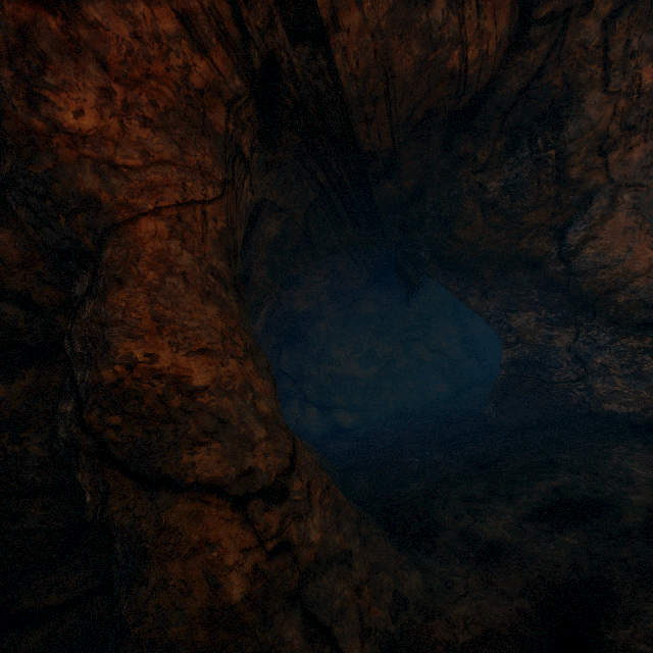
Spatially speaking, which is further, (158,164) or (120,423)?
(158,164)

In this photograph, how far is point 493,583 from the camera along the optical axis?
8.16ft

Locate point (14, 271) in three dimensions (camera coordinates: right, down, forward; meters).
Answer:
(-2.78, -0.49, 2.92)

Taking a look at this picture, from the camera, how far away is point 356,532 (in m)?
2.69

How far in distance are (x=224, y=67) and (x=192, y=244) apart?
164 cm

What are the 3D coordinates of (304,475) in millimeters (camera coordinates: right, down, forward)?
(-172, 1172, 2561)

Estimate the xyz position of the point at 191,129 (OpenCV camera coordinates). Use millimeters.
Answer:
(-1147, -1675, 2770)

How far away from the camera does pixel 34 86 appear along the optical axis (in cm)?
230

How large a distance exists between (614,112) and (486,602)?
5.36 meters

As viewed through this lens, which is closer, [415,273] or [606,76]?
[606,76]

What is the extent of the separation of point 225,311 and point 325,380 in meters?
9.17

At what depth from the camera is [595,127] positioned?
13.1 feet

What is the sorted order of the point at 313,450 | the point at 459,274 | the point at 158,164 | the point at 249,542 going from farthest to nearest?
the point at 459,274
the point at 313,450
the point at 158,164
the point at 249,542

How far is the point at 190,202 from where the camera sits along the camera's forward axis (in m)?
2.68

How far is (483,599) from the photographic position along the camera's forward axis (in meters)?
2.37

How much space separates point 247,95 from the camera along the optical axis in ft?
10.2

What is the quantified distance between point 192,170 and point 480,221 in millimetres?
4578

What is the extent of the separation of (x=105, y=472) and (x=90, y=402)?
53 centimetres

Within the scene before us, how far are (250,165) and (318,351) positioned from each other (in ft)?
27.4

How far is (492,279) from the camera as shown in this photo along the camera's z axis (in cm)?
667

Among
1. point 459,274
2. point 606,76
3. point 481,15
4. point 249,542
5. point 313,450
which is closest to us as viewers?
point 249,542

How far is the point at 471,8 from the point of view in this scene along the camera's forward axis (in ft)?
10.5

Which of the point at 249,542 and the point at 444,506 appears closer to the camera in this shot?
the point at 249,542
